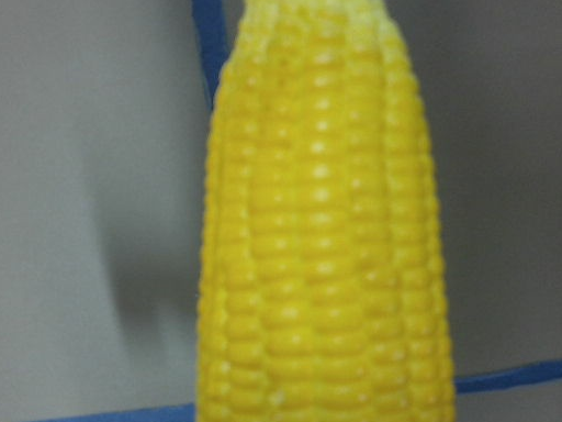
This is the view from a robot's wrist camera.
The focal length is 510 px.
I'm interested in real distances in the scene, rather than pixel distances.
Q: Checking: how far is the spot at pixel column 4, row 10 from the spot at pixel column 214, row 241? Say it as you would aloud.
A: One hundred thirty-six millimetres.
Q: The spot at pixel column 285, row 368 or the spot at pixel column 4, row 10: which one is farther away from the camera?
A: The spot at pixel column 4, row 10.
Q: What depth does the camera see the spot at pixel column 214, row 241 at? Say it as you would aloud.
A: Ninety-four millimetres.
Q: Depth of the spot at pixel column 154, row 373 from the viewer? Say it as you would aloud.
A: One hundred ninety-eight millimetres.
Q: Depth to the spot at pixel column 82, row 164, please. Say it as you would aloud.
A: One hundred eighty-three millimetres.
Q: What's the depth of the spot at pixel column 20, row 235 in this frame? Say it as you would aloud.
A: One hundred eighty-seven millimetres.
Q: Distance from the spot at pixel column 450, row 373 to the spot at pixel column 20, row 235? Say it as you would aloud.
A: One hundred fifty-nine millimetres.
